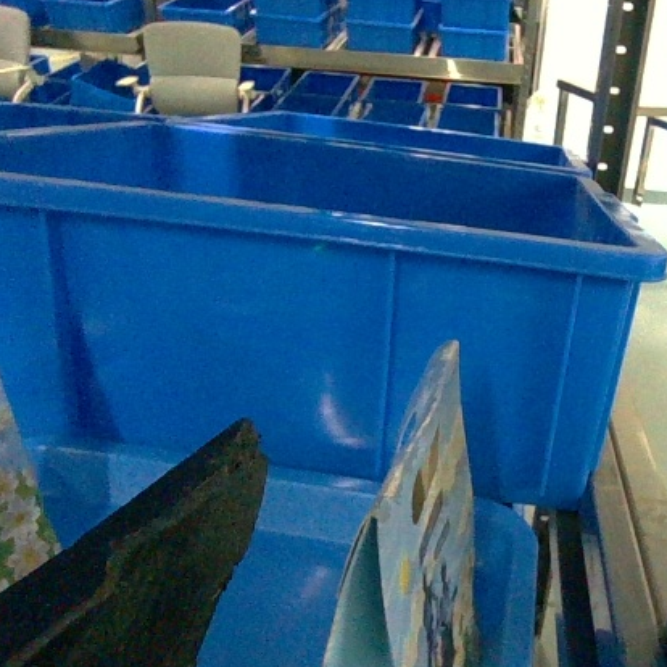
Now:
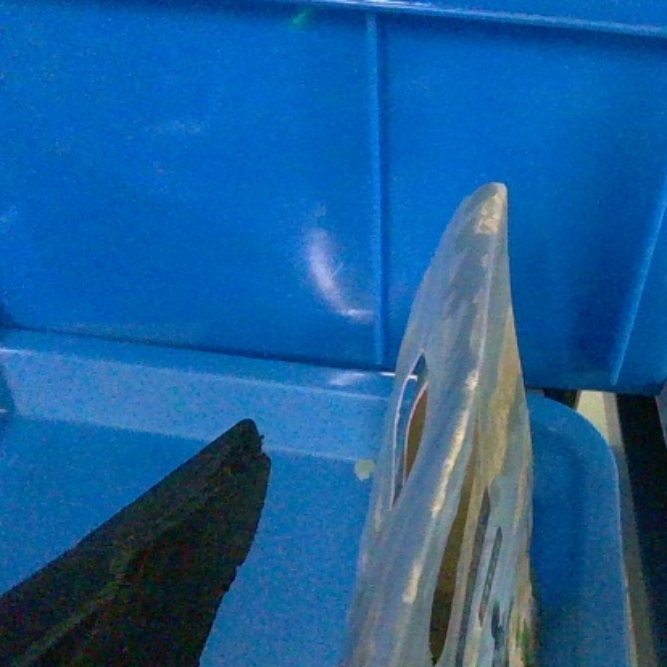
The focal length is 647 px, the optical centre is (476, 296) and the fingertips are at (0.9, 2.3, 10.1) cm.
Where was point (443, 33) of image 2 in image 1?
[432, 262]
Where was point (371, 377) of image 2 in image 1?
[369, 483]
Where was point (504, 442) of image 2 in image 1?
[453, 476]
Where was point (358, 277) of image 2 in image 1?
[367, 415]
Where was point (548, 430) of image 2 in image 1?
[490, 520]
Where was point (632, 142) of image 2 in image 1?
[544, 331]
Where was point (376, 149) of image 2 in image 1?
[388, 331]
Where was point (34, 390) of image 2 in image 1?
[126, 486]
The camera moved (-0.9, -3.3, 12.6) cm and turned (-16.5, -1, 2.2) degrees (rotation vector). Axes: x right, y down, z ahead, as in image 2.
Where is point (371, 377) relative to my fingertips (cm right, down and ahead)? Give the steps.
Match in image 1: (369, 483)
Lens distortion: small
Without the rotation = (369, 483) rotated by (16.5, 1, -2.2) degrees = (388, 295)
Shift in y = 295 - 377 = -82 px
Pixels from centre = 295 - 296 = -1 px
Depth = (focal length * move down - pixels from centre * move ahead) / shift = (647 * (-3.3) - (-1) * 12.6) / (-82) = (-2135.1 - (-12.6)) / (-82) = -2122.5 / (-82) = 25.9 cm
Right of the camera = (x - centre x) * depth / focal length = (371 - 476) * 25.9 / 647 = -4.2 cm
Down from the camera = (y - centre y) * depth / focal length = (377 - 296) * 25.9 / 647 = 3.2 cm
Offset = (right, down, depth) - fingertips = (-4.2, 3.2, 25.9) - (0.9, 2.3, 10.1) = (-5.1, 0.9, 15.8) cm
Between the fingers? no
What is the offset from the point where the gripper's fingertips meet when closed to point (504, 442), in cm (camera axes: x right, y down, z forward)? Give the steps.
Match in image 1: (453, 476)
Lens distortion: small
Without the rotation = (453, 476) rotated by (16.5, 1, -2.2) degrees = (468, 286)
Shift in y = 286 - 442 = -156 px
Pixels from centre = 286 - 296 = -10 px
Depth = (focal length * move down - pixels from centre * move ahead) / shift = (647 * (-3.3) - (-10) * 12.6) / (-156) = (-2135.1 - (-126)) / (-156) = -2009.1 / (-156) = 12.9 cm
Right of the camera = (x - centre x) * depth / focal length = (504 - 476) * 12.9 / 647 = 0.6 cm
Down from the camera = (y - centre y) * depth / focal length = (442 - 296) * 12.9 / 647 = 2.9 cm
Offset = (right, down, depth) - fingertips = (0.6, 2.9, 12.9) - (0.9, 2.3, 10.1) = (-0.3, 0.6, 2.8) cm
Between the fingers? no
